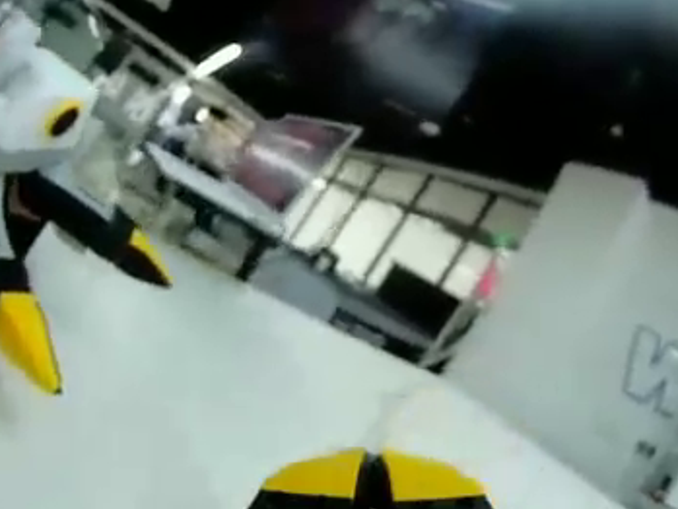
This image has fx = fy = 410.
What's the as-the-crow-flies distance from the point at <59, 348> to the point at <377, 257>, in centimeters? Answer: 469.6
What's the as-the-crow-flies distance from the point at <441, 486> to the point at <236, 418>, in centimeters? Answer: 25.9
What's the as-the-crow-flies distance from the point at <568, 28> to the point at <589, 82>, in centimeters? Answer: 46.6
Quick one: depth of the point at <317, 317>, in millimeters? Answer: 2410
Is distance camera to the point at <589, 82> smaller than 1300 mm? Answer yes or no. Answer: No.
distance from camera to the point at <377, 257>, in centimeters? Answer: 487.6
